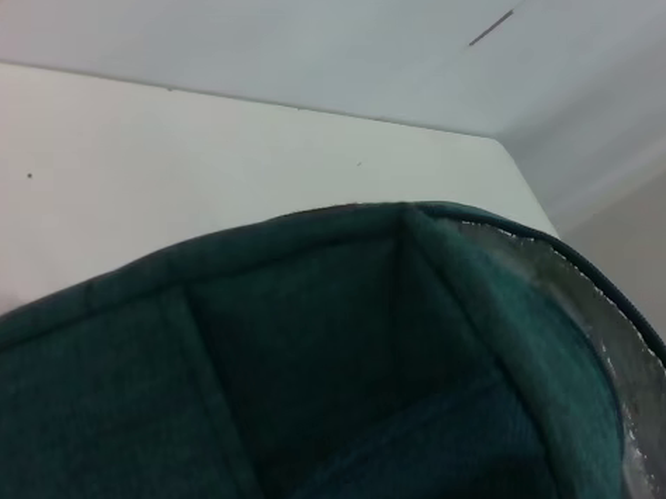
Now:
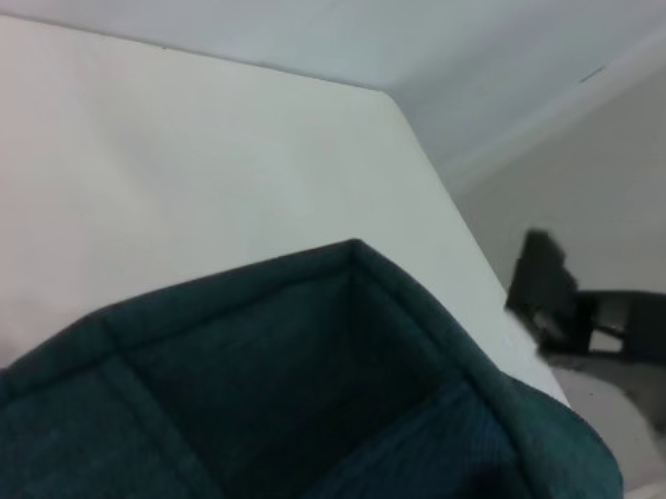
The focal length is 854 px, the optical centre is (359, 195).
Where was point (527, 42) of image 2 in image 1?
[632, 87]
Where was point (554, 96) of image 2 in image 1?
[660, 137]
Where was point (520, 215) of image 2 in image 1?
[628, 255]
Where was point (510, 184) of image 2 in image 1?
[617, 224]
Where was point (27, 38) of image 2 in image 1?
[190, 104]
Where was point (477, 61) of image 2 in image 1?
[582, 106]
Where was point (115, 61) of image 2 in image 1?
[260, 120]
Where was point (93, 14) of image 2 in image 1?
[243, 81]
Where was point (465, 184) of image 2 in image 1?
[571, 224]
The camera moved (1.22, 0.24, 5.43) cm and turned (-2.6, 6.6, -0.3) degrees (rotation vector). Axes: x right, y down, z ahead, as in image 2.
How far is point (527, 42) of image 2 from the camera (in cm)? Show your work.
In image 1: (632, 87)
Lens distortion: small
With the camera's turn undone = (632, 87) rotated by (2.6, -6.6, 0.3) degrees = (529, 52)
Shift in y = 52 - 42 = 10 px
Pixels from centre = 52 - 195 = -143 px
Depth = (focal length × move down - pixels from centre × move ahead) / shift = (854 × 0.24 - (-143) × 5.43) / 10 = (204.96 - (-776.49)) / 10 = 981.45 / 10 = 98.1 cm
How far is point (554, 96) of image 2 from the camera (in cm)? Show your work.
In image 1: (660, 137)
Lens distortion: small
With the camera's turn undone = (660, 137) rotated by (2.6, -6.6, 0.3) degrees = (555, 102)
Shift in y = 102 - 96 = 6 px, too small to triangulate
Depth ≈ 133.6 cm
